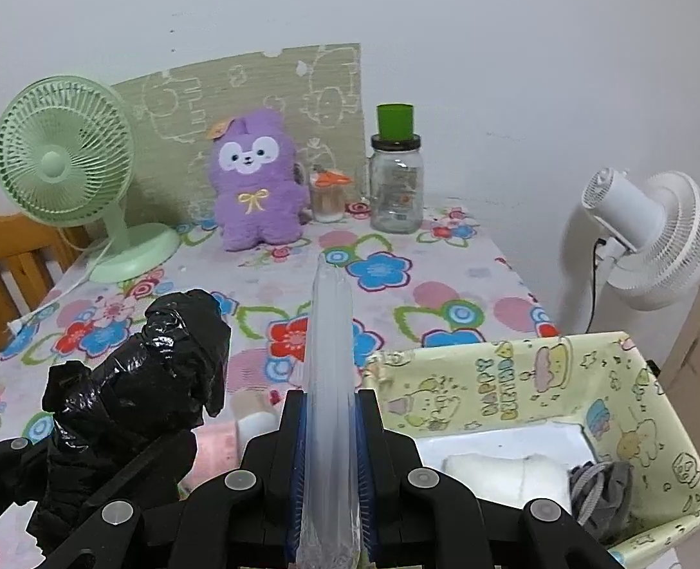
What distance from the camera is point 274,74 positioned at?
57.0cm

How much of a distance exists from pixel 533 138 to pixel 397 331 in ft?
1.679

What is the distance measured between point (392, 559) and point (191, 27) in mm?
693

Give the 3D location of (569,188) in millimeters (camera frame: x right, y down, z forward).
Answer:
(458, -202, 722)

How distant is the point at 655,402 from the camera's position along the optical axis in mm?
191

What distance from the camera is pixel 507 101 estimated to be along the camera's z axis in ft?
2.038

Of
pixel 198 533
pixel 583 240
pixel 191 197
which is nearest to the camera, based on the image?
pixel 198 533

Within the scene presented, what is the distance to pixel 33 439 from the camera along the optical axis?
28.2 cm

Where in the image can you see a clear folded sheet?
(329, 409)

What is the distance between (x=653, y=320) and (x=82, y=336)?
55.37 inches

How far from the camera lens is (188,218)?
0.685 metres

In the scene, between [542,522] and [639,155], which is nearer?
[542,522]

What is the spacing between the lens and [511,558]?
0.202 feet

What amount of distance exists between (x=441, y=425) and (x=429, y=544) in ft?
0.710

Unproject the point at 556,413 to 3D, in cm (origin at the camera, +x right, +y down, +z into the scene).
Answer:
(16.3, 9.8, 26.8)

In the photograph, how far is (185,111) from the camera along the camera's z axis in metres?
0.579

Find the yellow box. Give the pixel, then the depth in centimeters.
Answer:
(647, 396), 19.9 centimeters

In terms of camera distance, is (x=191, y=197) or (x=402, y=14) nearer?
(x=402, y=14)

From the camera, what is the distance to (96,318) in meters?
0.452
